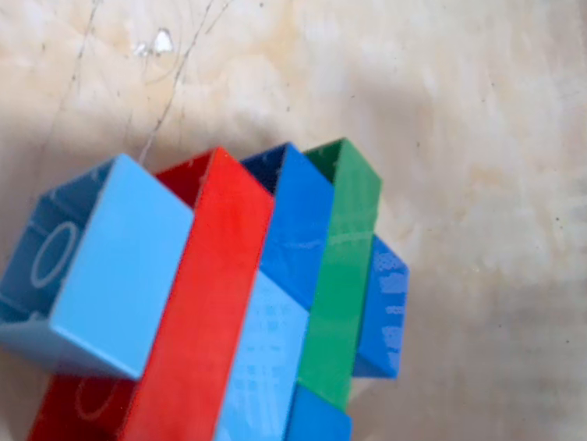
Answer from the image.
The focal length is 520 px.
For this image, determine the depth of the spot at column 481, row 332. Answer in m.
~0.284 m
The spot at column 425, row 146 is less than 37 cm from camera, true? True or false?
true
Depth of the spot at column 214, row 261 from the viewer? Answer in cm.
~10.0 cm
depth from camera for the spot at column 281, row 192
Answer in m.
~0.120 m
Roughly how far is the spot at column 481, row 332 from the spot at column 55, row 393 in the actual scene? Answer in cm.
~23.0 cm
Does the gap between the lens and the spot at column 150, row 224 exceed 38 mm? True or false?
true
